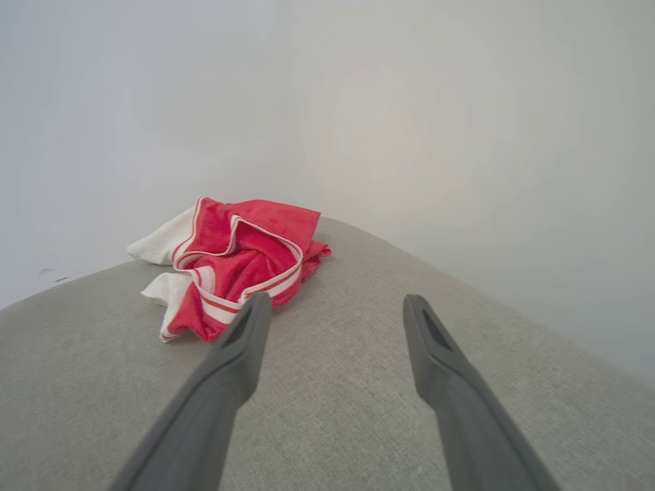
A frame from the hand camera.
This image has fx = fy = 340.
Input: How far back from the lens is the spot at pixel x=500, y=92?
Output: 459 millimeters
Input: Estimate the distance from the camera to the spot at pixel x=475, y=351.
Output: 278 millimeters
Input: Compute the norm of the vector from the spot at pixel x=145, y=385 to the spot at pixel x=59, y=325.
Output: 152 millimeters
